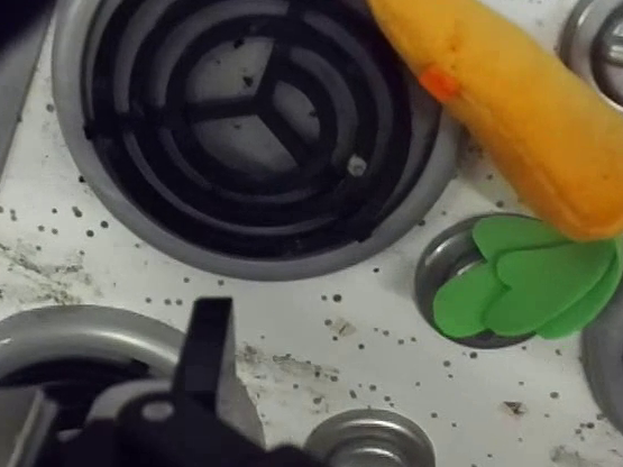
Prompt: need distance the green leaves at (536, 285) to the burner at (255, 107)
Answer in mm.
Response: about 103 millimeters

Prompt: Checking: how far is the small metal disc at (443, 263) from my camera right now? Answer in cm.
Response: about 27.5 centimeters

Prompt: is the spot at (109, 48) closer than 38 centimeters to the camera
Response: yes

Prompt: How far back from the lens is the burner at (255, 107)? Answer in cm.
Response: about 25.2 centimeters

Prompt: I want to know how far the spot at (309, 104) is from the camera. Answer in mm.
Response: about 251 millimeters

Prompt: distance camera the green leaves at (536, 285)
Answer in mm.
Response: about 255 millimeters

